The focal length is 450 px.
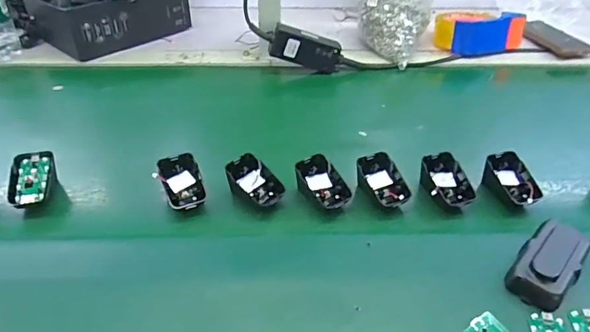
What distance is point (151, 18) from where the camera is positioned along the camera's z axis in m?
0.840

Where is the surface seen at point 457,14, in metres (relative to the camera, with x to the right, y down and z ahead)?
(0.325, -0.304, 0.901)

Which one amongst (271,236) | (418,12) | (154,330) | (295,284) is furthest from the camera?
(418,12)

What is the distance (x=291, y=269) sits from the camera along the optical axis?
45.9cm

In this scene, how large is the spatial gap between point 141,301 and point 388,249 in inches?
9.91

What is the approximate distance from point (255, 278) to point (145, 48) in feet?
1.944

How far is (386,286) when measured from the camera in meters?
0.443

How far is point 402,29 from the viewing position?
0.799 meters

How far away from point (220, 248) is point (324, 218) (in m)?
0.121

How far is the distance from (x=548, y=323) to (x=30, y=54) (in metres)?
0.891

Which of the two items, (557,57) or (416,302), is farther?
(557,57)

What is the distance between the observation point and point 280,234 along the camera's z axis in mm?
494

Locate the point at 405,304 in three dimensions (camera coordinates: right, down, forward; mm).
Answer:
(104, 130, 428)

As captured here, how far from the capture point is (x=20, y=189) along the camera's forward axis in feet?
1.656

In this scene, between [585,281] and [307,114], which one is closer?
[585,281]

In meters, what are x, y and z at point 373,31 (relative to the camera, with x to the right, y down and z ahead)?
(0.141, -0.243, 0.811)

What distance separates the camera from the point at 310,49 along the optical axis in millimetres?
748

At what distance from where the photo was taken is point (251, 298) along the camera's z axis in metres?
0.429

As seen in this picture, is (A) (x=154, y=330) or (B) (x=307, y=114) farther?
(B) (x=307, y=114)

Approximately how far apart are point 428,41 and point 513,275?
1.858 feet

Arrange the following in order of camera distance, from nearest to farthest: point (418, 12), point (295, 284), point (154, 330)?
point (154, 330) < point (295, 284) < point (418, 12)

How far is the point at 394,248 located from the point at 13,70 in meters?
0.734

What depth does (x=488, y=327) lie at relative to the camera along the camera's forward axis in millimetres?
405
